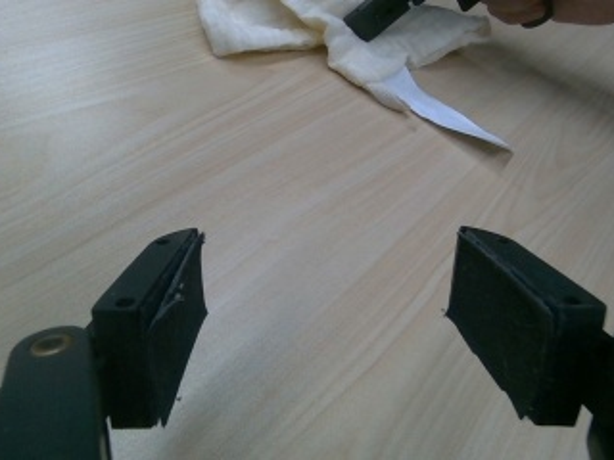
Out of the surface at (588,68) and the surface at (175,292), which one is the farther away? Reply in plain English.
Answer:
Of the surface at (588,68) and the surface at (175,292), the more distant from the viewpoint is the surface at (588,68).
What's the z-distance of the surface at (190,322) from the camera? A rough figure will do. Reply in plain English.
Answer:
The depth of the surface at (190,322) is 9 cm.
How far does the surface at (306,280) lie from the point of view of this shot? A rough figure will do. Reply in plain English.
Answer:
The depth at the surface at (306,280) is 18 cm.
